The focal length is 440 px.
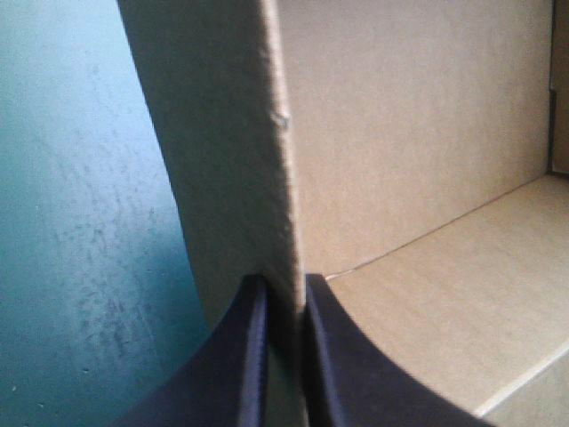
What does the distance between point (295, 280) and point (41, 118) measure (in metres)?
0.321

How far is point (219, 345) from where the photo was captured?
8.2 centimetres

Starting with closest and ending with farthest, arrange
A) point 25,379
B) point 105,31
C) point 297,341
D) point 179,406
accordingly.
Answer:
point 179,406 → point 297,341 → point 25,379 → point 105,31

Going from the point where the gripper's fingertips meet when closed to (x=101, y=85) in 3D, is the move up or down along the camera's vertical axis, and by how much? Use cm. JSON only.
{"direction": "up", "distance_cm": 12.1}

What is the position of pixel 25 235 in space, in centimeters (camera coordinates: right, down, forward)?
(-18.0, 3.1, 31.4)

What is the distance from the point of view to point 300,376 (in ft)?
0.356

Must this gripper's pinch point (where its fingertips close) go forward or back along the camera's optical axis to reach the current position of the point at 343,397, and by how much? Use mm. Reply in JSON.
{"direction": "back", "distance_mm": 56}

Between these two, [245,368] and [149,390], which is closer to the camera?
[245,368]

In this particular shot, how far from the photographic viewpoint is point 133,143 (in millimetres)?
367

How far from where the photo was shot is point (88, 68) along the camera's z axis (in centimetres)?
37.8

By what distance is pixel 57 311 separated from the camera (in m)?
0.303

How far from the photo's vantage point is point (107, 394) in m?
0.295

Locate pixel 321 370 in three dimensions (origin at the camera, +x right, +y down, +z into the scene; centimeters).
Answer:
(0.7, 3.0, 7.4)

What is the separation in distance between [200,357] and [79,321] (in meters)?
0.266

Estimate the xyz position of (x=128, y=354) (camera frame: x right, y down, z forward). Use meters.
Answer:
(-0.106, 0.113, 0.308)

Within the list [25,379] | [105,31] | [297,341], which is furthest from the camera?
[105,31]

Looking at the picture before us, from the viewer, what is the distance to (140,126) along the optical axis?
37.5 cm

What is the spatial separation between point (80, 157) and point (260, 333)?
0.307 m

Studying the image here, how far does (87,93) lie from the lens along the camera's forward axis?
0.369 m

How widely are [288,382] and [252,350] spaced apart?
45mm

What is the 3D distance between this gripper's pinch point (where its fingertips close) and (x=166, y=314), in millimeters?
231

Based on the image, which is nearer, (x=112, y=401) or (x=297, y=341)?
(x=297, y=341)

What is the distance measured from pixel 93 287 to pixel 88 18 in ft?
0.788

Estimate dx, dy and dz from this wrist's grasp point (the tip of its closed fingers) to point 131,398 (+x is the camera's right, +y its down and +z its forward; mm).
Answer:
(-102, 108, 179)

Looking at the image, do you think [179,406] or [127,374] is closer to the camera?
[179,406]

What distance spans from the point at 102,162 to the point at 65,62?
3.75 inches

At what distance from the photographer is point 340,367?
7.4 centimetres
